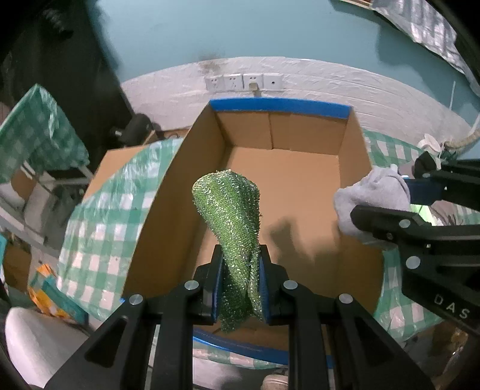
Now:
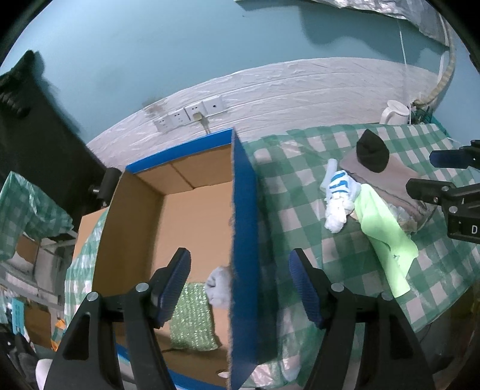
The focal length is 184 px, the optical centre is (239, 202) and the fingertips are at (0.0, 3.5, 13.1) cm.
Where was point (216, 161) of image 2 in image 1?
[315, 130]
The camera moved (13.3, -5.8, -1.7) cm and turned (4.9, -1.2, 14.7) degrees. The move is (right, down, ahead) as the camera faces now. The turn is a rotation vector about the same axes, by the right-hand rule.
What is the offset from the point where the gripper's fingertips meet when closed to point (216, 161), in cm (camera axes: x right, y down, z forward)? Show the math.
Match in image 1: (315, 130)
Lens distortion: too large to triangulate
Depth: about 28.7 cm
Right of the camera = (x - centre x) * depth / focal length = (216 - 239) * 28.7 / 184 = -3.6 cm
Down from the camera = (y - centre y) * depth / focal length = (161 - 202) * 28.7 / 184 = -6.4 cm
Offset = (right, down, depth) - fingertips = (-3.6, -6.4, 28.7) - (0.0, 3.5, 13.1) = (-3.6, -9.9, 15.6) cm
Between the fingers? no
